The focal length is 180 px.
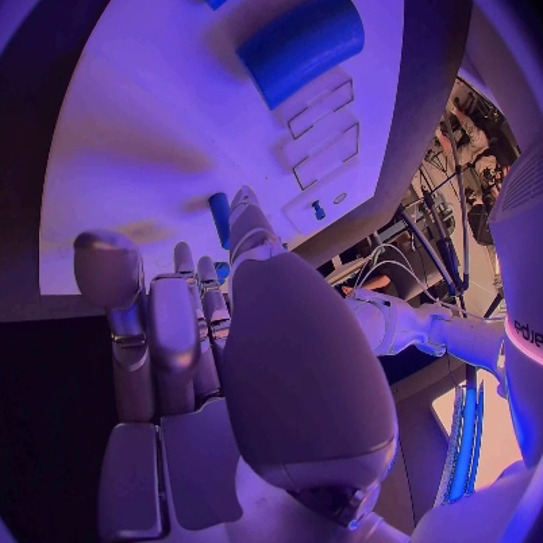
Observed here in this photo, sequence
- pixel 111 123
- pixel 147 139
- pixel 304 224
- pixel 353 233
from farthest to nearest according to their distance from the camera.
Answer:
pixel 353 233, pixel 304 224, pixel 147 139, pixel 111 123

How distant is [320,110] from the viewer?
0.385 feet

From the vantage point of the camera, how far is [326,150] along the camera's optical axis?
150 millimetres

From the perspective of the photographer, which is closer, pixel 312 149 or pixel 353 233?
pixel 312 149

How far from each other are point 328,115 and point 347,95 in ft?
0.07

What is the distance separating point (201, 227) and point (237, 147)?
8.9cm

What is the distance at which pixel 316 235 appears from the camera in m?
0.40

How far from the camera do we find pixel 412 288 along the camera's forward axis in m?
1.30

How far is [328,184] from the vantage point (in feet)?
0.73

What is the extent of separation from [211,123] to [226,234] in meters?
0.07

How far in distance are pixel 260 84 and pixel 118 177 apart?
0.344 feet

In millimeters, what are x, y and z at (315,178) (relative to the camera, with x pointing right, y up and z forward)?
(46, 77, 179)

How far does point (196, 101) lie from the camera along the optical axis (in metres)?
0.09

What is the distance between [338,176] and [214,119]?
17.0cm

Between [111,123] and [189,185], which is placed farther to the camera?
[189,185]

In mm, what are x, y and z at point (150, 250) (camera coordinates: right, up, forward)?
(-134, 21, 176)

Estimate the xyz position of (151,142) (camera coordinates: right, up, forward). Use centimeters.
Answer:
(-7.5, 6.8, 9.1)

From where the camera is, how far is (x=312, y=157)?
0.15 m

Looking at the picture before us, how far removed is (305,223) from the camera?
0.980 ft

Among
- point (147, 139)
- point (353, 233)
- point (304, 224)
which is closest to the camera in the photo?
point (147, 139)

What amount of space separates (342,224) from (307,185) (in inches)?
10.95

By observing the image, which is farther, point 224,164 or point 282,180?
point 282,180

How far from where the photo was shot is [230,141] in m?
0.12
